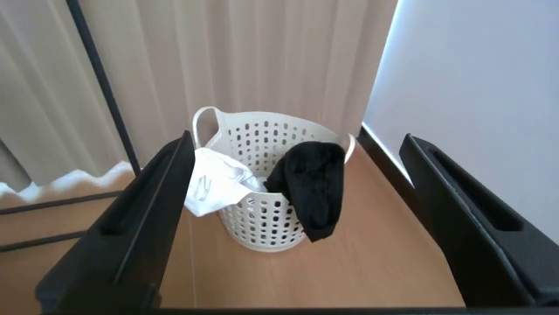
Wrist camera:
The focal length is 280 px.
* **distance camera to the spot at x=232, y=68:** 1001 millimetres
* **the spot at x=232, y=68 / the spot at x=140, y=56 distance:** 310 millimetres
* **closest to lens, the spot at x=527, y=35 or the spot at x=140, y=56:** The spot at x=527, y=35
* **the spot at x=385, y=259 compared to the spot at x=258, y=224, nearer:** The spot at x=258, y=224
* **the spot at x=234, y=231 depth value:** 891 millimetres
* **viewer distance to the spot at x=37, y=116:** 948 millimetres
